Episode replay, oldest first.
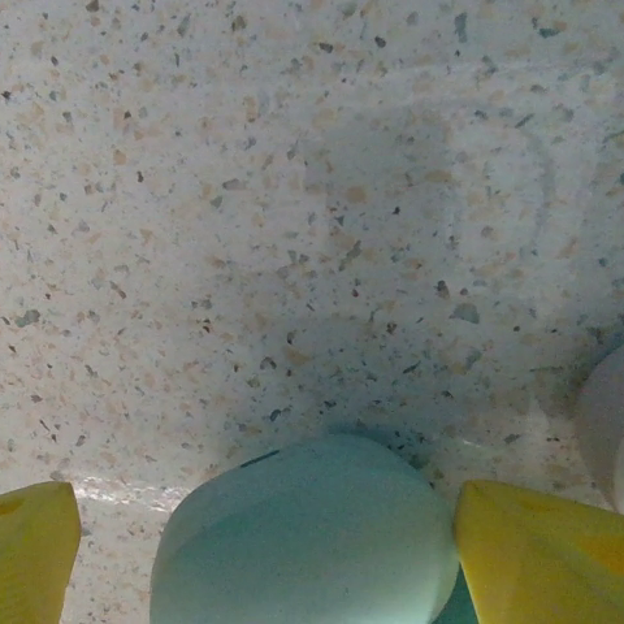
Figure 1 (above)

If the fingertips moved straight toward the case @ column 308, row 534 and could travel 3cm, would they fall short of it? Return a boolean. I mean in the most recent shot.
False
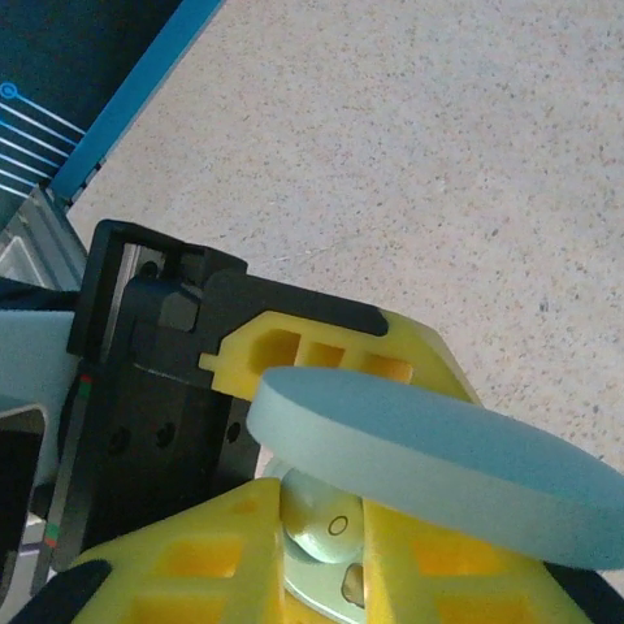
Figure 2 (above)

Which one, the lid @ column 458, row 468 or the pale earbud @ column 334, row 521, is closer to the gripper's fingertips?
pale earbud
